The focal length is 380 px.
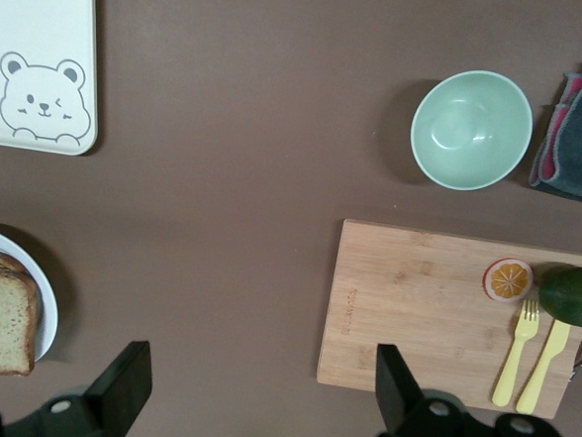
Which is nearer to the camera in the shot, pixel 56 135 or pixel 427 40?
pixel 427 40

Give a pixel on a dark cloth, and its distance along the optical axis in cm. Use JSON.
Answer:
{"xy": [572, 138], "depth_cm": 41.0}

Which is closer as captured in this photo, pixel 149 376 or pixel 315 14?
pixel 149 376

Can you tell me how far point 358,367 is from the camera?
1.718 feet

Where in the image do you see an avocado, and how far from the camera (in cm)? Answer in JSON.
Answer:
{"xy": [574, 296], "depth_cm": 41.1}

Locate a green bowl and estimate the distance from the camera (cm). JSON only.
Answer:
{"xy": [471, 130], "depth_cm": 42.4}

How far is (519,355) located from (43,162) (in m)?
0.67

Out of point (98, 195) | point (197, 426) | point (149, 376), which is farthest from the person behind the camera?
point (197, 426)

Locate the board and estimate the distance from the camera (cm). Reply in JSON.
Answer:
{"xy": [409, 311], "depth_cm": 49.2}

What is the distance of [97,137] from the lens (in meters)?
0.48

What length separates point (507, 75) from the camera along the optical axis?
0.42 m

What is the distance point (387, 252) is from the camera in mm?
471

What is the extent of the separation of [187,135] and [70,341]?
363 millimetres

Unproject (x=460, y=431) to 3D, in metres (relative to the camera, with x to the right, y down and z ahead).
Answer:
(0.043, 0.054, 0.097)

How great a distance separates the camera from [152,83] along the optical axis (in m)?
0.45

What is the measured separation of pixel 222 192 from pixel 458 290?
1.055ft

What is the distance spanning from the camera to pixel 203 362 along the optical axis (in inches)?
21.87

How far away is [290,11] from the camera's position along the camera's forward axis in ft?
1.38

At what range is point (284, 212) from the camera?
1.588 feet

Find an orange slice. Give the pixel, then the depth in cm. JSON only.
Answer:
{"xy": [509, 279], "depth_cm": 46.5}

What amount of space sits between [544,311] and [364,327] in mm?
225

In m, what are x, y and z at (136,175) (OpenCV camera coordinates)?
(-0.198, -0.055, 0.488)
